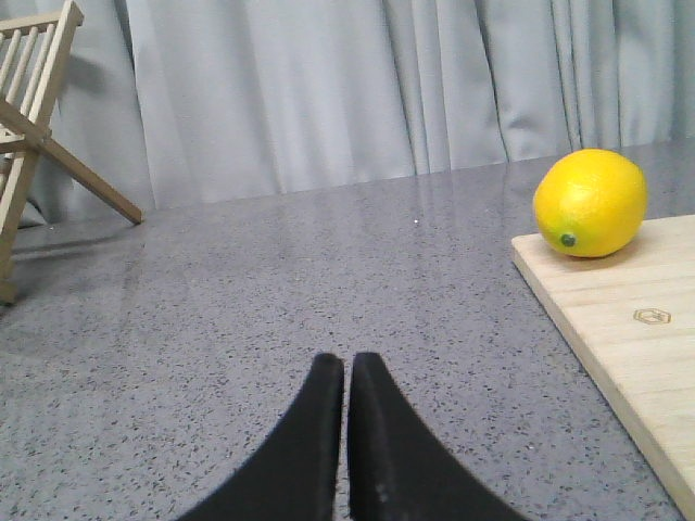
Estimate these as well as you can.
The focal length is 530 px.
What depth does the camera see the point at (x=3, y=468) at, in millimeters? About 275 mm
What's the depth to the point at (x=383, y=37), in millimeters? About 681 mm
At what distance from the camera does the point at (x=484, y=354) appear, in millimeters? About 302 mm
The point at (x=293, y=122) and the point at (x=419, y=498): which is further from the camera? The point at (x=293, y=122)
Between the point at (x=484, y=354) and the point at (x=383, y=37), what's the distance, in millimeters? About 497 mm
